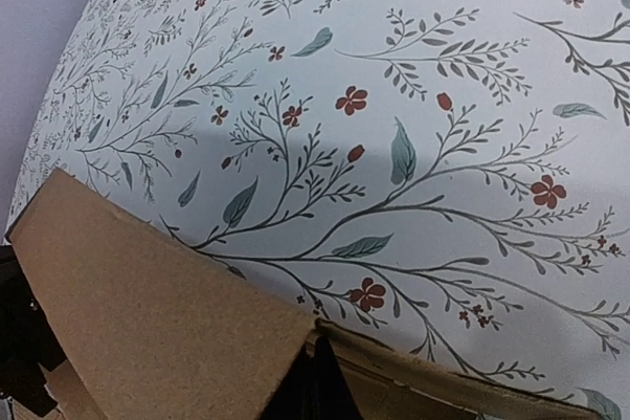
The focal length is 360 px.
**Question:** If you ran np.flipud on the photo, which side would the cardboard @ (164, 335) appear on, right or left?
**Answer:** left

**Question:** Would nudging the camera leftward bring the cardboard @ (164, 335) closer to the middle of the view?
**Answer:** yes

